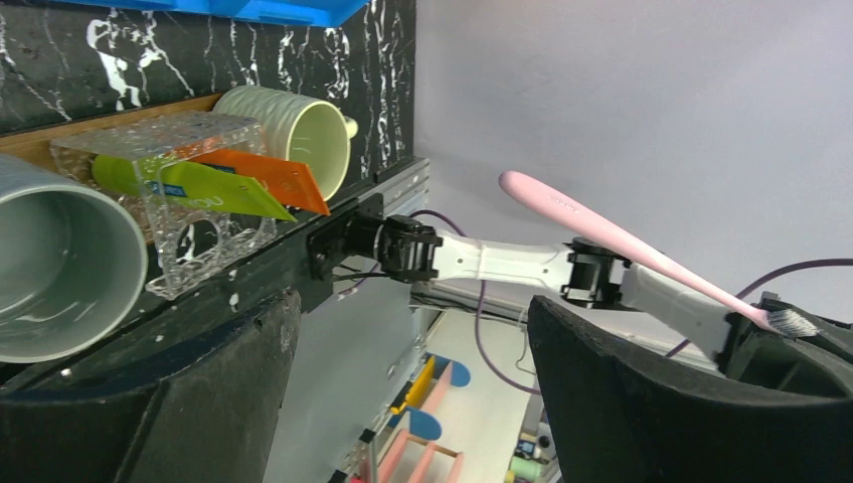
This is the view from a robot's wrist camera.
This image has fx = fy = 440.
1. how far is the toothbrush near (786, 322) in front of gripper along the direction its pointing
0.030 meters
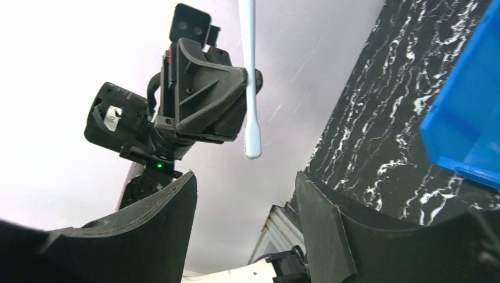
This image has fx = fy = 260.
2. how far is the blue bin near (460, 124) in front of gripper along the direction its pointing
0.179 meters
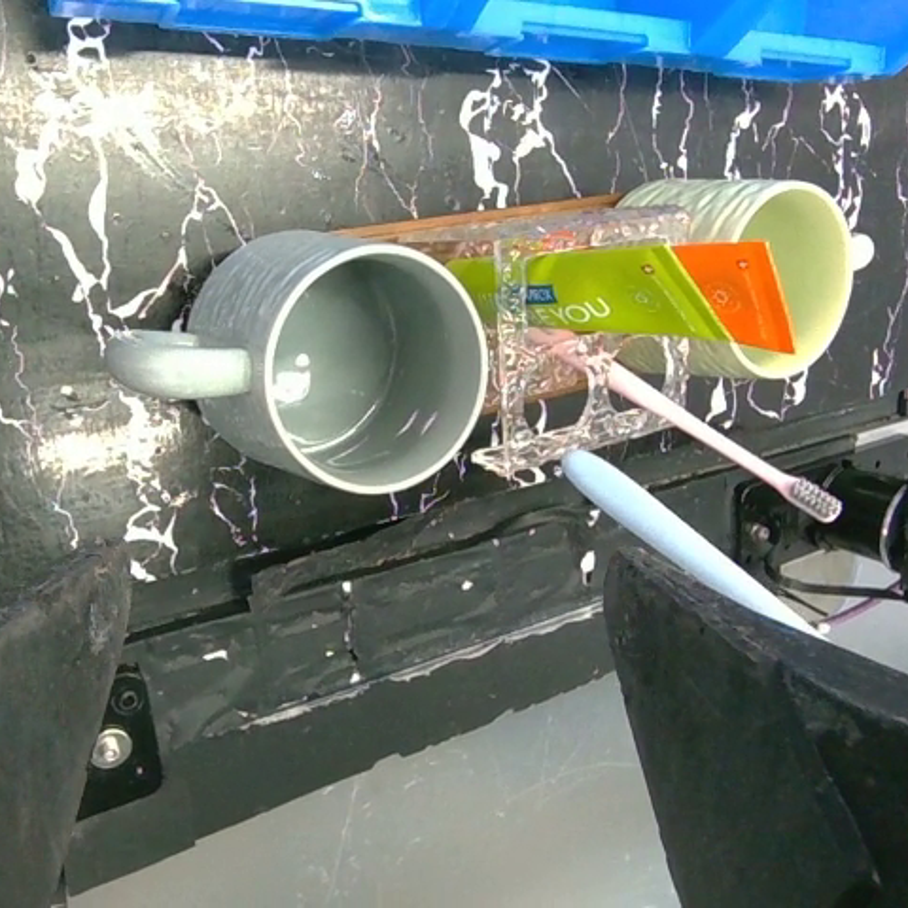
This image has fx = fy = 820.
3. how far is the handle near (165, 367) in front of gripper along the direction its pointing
0.113 meters
